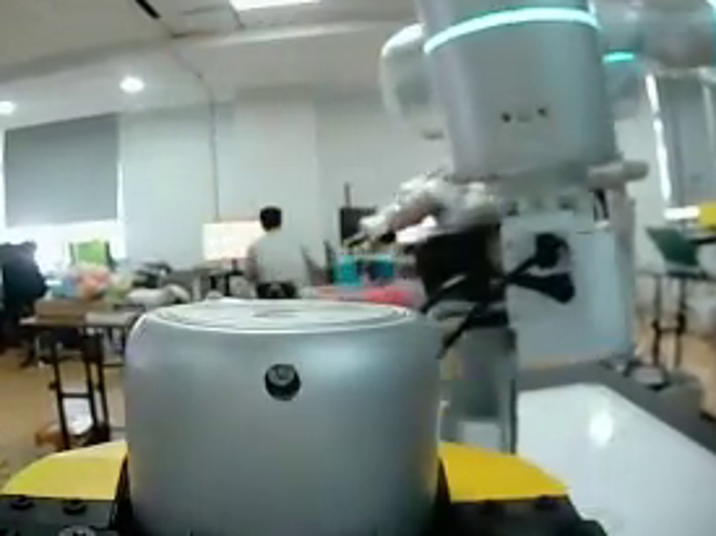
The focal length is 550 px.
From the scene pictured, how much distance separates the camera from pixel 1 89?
3.827 m

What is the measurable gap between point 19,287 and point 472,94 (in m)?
5.383

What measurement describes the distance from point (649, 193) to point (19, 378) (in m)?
5.823

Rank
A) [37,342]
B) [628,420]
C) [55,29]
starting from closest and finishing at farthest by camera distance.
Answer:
1. [628,420]
2. [55,29]
3. [37,342]

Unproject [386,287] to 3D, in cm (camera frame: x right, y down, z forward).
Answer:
(10.1, 7.0, 194.5)

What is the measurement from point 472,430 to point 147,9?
3748 millimetres

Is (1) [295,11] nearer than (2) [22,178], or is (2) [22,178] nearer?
(1) [295,11]

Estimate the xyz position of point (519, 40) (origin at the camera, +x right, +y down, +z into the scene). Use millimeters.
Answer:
(79, -105, 238)

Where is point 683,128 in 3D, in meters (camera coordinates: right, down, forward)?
(3.100, -1.205, 4.428)

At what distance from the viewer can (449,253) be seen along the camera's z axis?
28.9cm

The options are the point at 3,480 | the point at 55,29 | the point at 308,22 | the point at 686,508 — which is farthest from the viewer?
the point at 308,22

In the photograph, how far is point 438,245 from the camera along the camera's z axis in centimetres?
29.5

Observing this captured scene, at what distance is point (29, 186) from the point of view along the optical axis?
4720 millimetres

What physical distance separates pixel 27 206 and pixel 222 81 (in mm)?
2329

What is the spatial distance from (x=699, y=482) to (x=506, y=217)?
1.221ft

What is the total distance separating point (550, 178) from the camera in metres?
0.256

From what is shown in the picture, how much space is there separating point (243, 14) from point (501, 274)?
388.3 centimetres

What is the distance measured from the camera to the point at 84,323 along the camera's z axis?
1.983 m

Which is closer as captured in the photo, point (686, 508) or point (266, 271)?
point (686, 508)

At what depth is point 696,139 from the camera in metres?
4.338

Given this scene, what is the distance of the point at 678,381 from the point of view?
6.628 feet

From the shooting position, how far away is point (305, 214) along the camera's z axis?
496.7 centimetres
